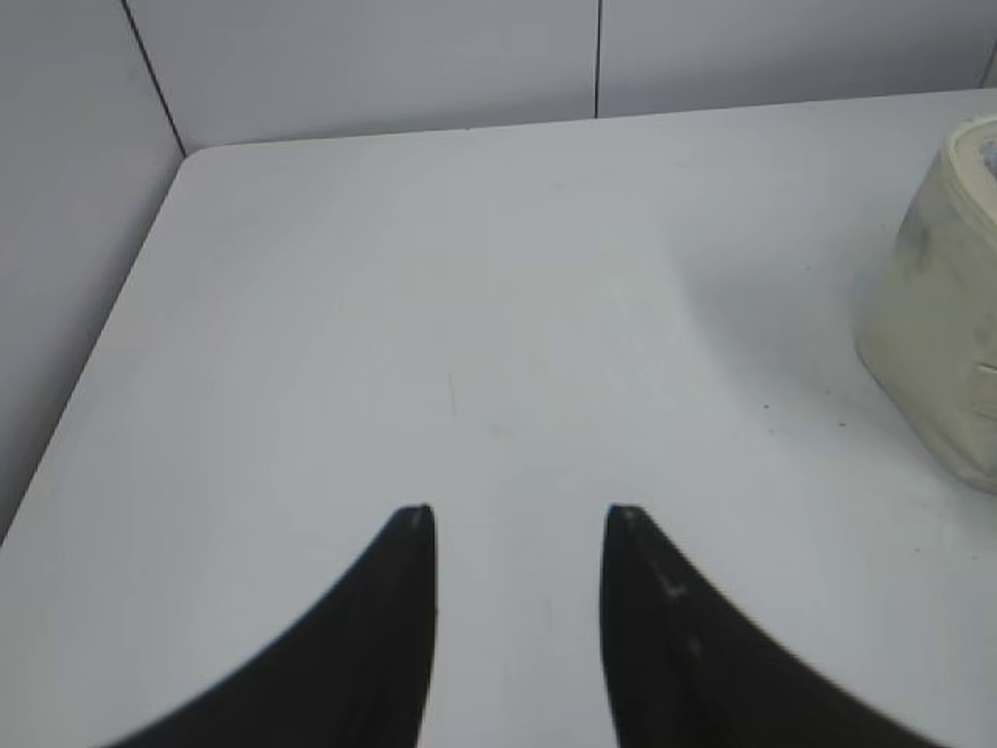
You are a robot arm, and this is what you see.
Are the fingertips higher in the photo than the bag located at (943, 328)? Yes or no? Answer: No.
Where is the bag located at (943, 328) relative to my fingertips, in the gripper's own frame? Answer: Right: 21.3 centimetres; down: 5.1 centimetres; forward: 26.0 centimetres.
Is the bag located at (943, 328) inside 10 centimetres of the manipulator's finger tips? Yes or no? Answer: No.
